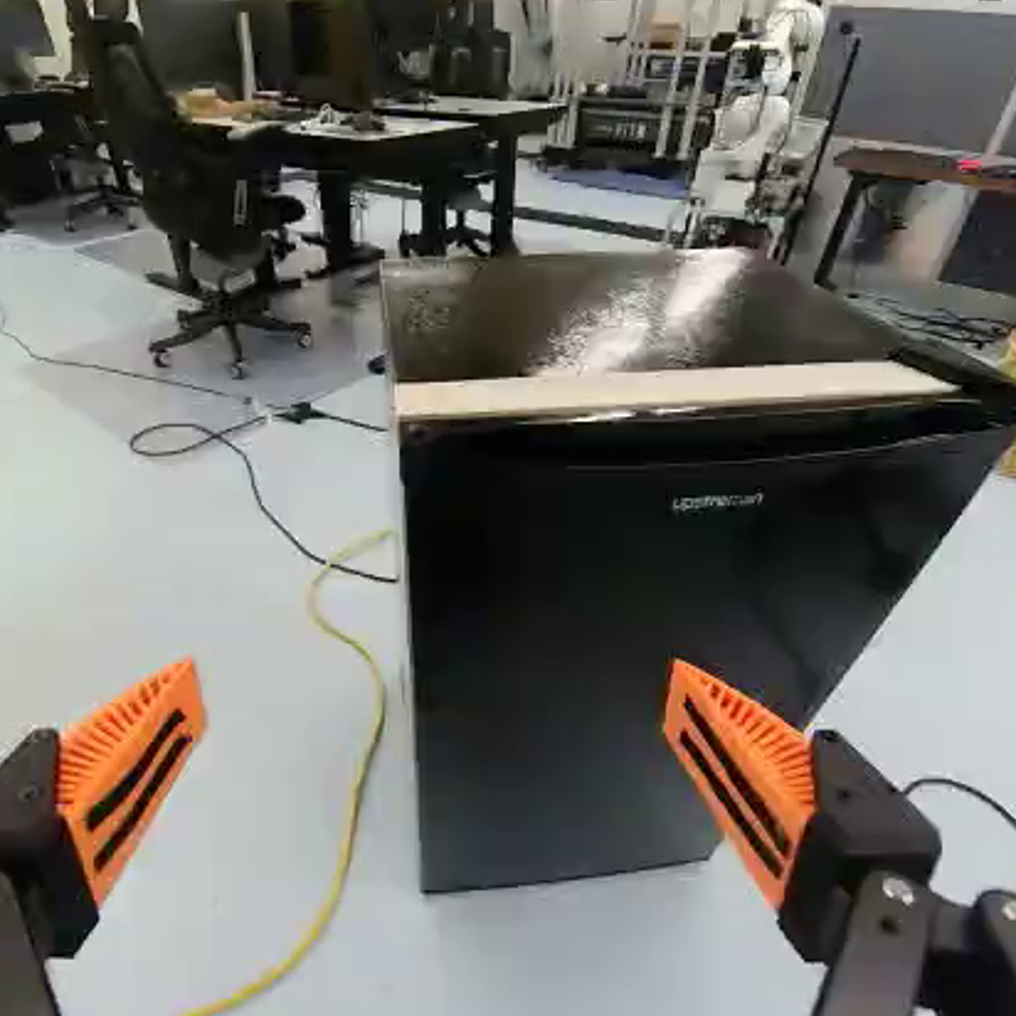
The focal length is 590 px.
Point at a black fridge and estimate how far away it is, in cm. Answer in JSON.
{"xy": [657, 649], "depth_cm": 55.6}
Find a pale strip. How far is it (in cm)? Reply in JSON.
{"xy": [681, 388], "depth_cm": 44.3}
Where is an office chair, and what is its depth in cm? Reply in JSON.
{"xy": [215, 208], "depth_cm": 182.8}
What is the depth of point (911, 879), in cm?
10.9
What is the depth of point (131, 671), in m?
1.204
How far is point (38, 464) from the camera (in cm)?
180.9
